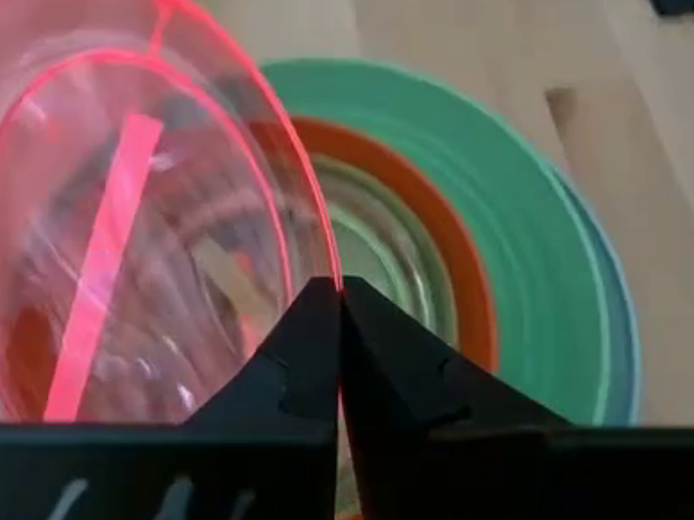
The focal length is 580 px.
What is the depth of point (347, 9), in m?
0.357
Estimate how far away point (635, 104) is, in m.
0.290
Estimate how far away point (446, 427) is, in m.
0.057
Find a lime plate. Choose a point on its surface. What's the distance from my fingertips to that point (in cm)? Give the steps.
Where the fingertips would meet: at (335, 314), depth ≈ 11.0 cm
Lime plate: at (505, 192), depth ≈ 24.6 cm
Forward = object depth − fingertip depth = 24.6 − 11.0 = 13.6 cm
Right of the fingertips ≈ 8.5 cm
Down from the fingertips ≈ -2.8 cm
Distance = √(forward² + right² + down²) = √(13.6² + 8.5² + (-2.8)²) = 16.3 cm
